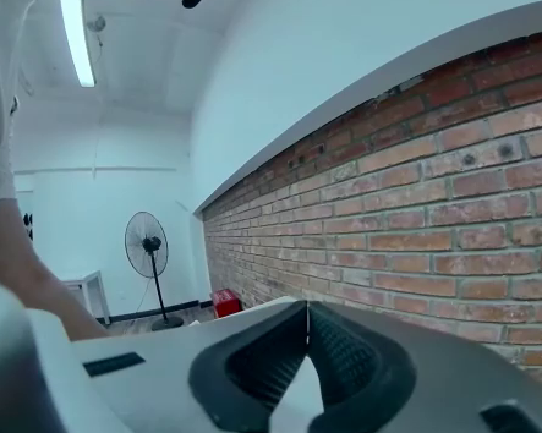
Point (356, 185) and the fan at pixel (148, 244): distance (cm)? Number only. 227.0
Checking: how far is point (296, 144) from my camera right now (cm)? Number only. 75.2
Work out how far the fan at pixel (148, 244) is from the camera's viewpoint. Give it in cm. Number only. 200.9
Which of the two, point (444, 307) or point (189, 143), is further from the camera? point (189, 143)
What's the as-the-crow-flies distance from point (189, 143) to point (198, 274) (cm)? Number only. 191.4
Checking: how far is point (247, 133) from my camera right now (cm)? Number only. 85.1
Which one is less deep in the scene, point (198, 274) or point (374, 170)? point (374, 170)
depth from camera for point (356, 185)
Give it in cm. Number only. 51.3
